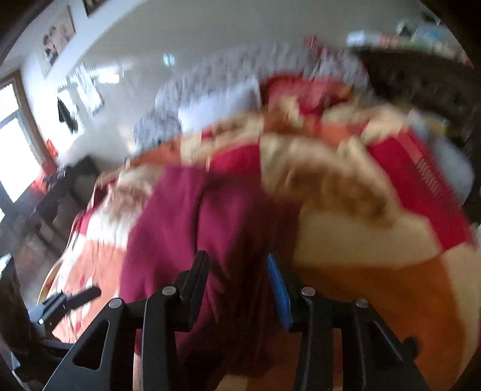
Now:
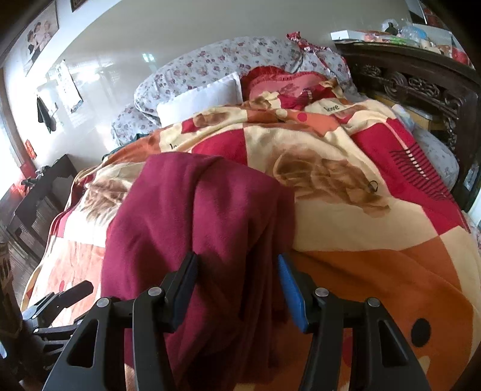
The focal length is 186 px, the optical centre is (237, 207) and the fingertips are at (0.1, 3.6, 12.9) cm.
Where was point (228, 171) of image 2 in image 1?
[230, 189]
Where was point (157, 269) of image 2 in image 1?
[168, 273]
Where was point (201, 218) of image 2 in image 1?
[206, 230]
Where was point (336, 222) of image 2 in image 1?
[340, 236]
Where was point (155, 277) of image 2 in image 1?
[167, 280]
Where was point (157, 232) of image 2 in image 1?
[171, 239]
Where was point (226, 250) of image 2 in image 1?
[225, 259]
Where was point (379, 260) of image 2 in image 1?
[380, 276]
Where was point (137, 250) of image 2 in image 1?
[153, 254]
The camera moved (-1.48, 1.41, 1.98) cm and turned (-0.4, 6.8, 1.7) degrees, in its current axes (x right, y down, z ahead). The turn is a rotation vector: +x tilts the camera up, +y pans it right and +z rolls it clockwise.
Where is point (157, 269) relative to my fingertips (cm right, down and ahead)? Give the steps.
Match in image 1: (168, 273)
Lens distortion: too large to triangulate
Depth ≈ 13.2 cm
Right of the camera ≈ -6.4 cm
Down from the camera ≈ 4.9 cm
From the fingertips = (right, down, depth) - fingertips = (-6.4, 4.9, 13.2) - (0.1, 3.6, 12.9) = (-6.5, 1.3, 0.3) cm
Between the fingers? no
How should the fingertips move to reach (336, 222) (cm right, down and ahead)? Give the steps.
Match in image 1: (340, 236)
Lens distortion: large, but it mostly cancels out here
With the camera's turn undone = (340, 236) rotated by (0.4, -6.8, -1.7) degrees = (313, 231)
Parallax in x = 313 - 336 = -23 px
Pixels from centre = 313 - 237 = 76 px
Depth = (focal length × move right - pixels from centre × move ahead) / parallax = (186 × (-1.48) - 76 × 1.98) / (-23) = (-275.28 - 150.48) / (-23) = -425.76 / (-23) = 18.5 cm
Right of the camera ≈ 11.0 cm
Down from the camera ≈ 1.6 cm
From the fingertips = (right, down, depth) - fingertips = (11.0, 1.6, 18.5) - (0.1, 3.6, 12.9) = (10.9, -2.0, 5.6) cm
Between the fingers? no
